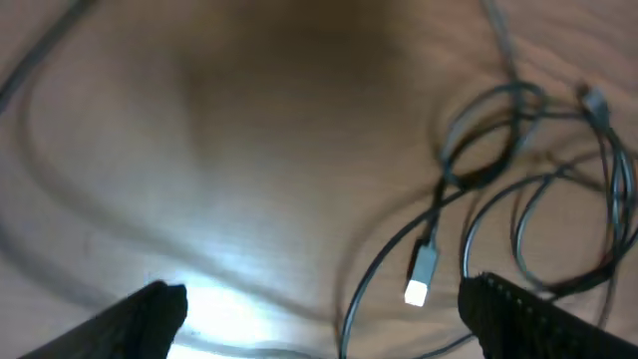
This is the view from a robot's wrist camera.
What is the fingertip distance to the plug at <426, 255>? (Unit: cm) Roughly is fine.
15 cm
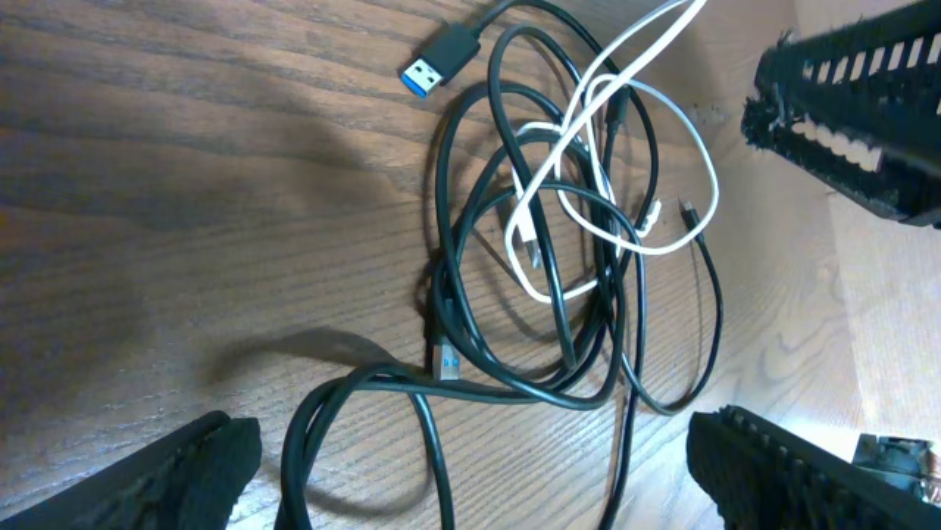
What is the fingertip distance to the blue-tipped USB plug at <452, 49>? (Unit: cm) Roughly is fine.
16 cm
